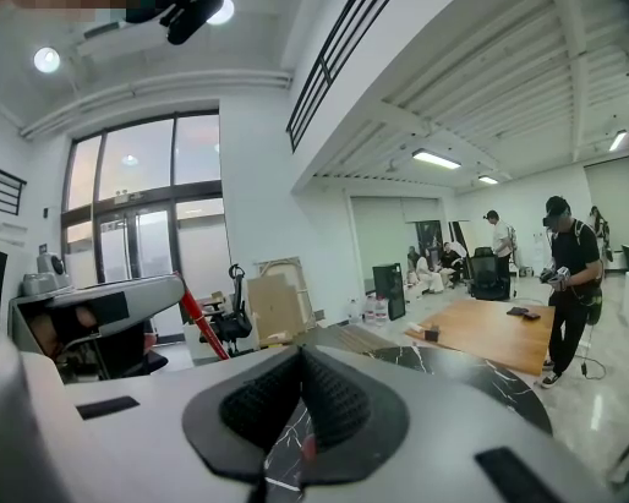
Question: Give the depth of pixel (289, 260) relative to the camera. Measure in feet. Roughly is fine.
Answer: about 11 ft

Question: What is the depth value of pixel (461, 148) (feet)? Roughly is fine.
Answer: about 8 ft

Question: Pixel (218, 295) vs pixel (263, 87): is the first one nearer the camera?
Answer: yes

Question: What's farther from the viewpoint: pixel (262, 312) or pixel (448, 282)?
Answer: pixel (448, 282)

